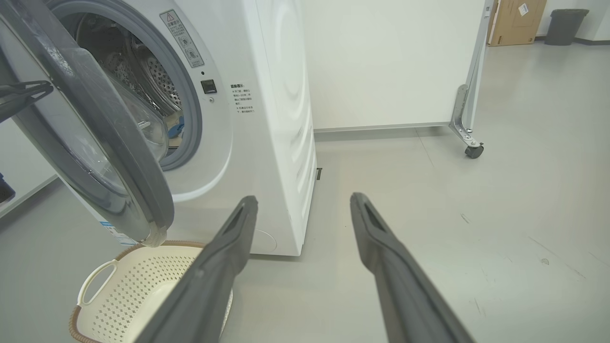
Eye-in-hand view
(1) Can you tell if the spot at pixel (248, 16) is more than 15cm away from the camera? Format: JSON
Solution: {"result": true}
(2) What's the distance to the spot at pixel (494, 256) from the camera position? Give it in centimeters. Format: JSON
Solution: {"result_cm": 57.0}
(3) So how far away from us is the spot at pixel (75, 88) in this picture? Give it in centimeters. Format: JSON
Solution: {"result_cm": 19.9}
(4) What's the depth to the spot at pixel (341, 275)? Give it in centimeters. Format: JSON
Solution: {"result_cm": 58.2}
